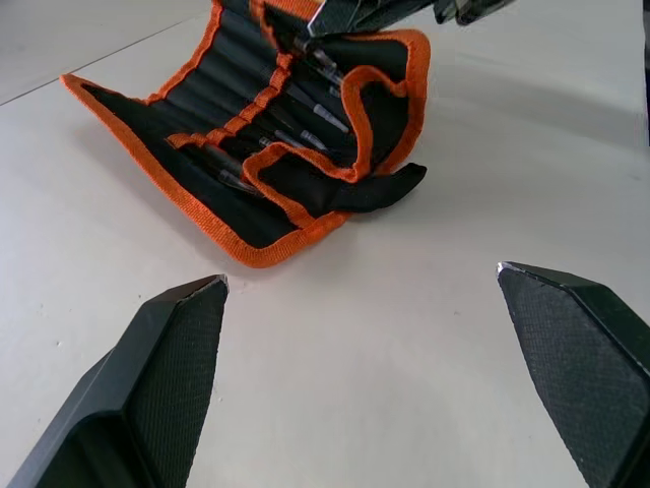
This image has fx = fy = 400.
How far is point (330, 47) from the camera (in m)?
0.199
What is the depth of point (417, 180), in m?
0.211
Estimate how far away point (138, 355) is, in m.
0.063
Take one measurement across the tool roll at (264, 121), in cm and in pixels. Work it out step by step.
Real size ≈ 14.7 cm
Edges: (151, 178), (427, 41)
Size in pixels = sqrt((427 - 151)^2 + (178 - 41)^2) = 308 px
